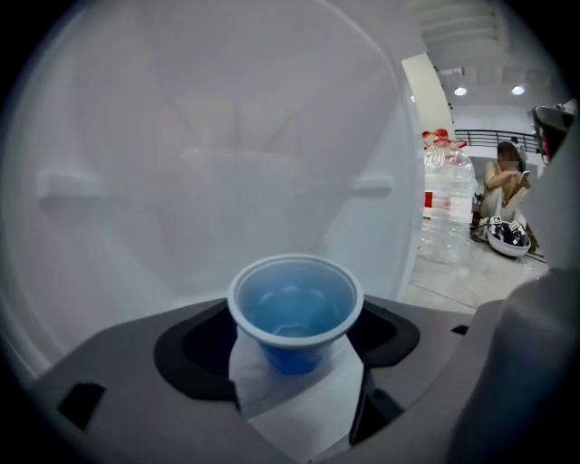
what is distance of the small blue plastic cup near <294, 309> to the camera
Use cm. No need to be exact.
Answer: The camera is 10 centimeters from the small blue plastic cup near <294, 309>.
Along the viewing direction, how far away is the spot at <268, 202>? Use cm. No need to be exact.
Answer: 20 centimeters from the camera.
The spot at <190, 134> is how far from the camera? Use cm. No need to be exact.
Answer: It's about 13 centimeters away.
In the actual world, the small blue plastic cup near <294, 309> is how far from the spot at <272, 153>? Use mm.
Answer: Around 191 millimeters, point to point.
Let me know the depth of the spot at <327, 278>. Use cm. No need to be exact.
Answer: 9 centimeters.
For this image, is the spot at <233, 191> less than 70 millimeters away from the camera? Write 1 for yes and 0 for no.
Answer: 0
